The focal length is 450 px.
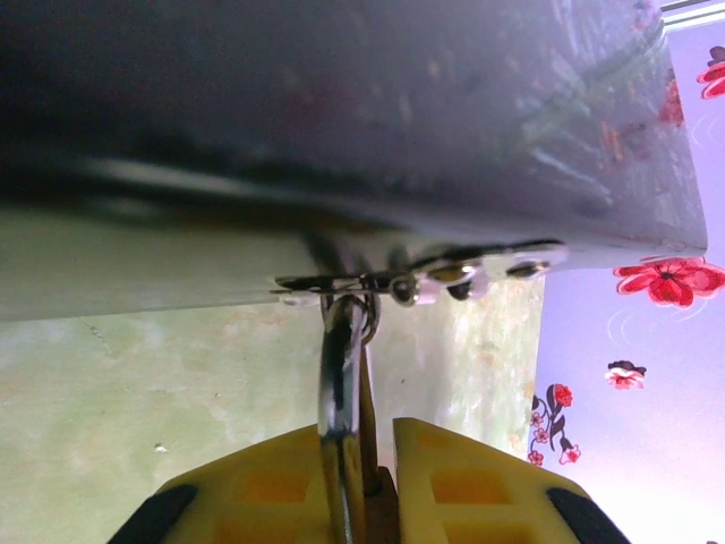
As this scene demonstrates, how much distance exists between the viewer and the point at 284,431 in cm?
20.2

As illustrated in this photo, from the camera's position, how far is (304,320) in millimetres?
209

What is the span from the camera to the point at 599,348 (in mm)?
592

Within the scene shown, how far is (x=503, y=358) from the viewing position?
45.6cm

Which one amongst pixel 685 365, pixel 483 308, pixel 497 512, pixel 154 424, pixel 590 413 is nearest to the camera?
pixel 497 512

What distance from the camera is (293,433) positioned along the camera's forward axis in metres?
0.081

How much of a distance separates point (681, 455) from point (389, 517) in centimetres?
61.5

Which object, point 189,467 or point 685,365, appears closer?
point 189,467

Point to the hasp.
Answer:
(453, 273)

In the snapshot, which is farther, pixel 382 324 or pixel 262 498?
pixel 382 324

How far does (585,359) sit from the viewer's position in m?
0.599

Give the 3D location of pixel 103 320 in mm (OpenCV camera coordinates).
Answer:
(-79, 15, 135)

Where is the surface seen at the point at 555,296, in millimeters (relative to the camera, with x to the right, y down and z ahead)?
(276, 35, 634)

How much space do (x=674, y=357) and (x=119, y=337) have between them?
0.622 meters

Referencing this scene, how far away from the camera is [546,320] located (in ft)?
2.080

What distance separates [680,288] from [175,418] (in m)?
0.616

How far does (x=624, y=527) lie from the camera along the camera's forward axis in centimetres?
54.3
